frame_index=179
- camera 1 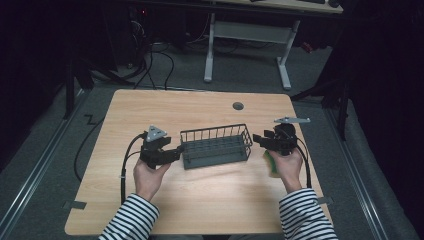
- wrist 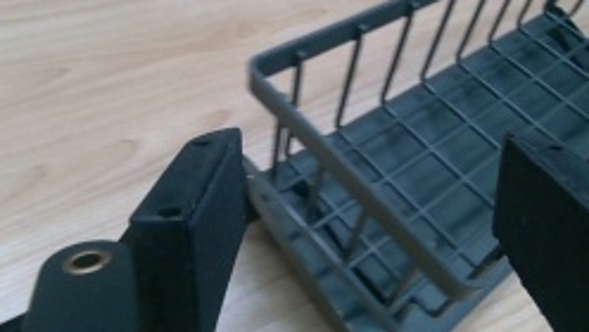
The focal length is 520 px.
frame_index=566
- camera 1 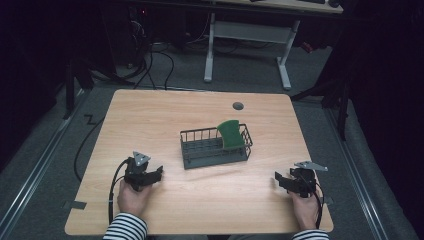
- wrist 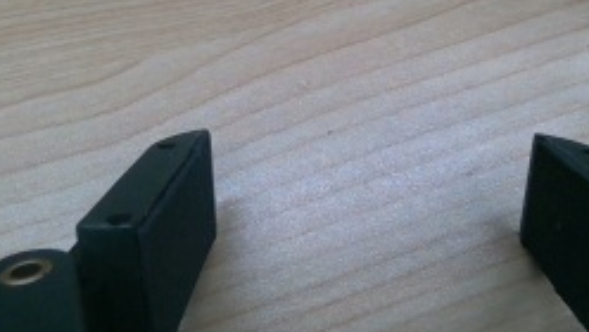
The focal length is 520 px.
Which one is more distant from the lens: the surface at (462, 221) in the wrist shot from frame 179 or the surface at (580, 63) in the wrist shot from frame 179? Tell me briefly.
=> the surface at (580, 63) in the wrist shot from frame 179
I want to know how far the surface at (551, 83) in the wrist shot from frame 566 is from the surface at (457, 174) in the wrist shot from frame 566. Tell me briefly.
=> About 1.5 inches, straight-line.
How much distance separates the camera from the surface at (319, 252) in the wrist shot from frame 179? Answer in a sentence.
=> It's roughly 7.7 inches from the lens.
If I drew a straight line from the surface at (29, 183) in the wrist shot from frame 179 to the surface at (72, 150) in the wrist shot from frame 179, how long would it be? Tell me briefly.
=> Around 1.0 inches, point to point.
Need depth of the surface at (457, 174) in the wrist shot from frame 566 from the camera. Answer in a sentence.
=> It's 4.6 inches away.
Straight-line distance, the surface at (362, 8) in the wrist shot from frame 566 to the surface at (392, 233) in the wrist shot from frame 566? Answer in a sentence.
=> It comes to 2.5 inches.
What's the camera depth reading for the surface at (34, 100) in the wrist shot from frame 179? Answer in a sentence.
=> The depth is 10.6 inches.
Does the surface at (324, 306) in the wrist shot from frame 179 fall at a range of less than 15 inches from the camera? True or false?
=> true
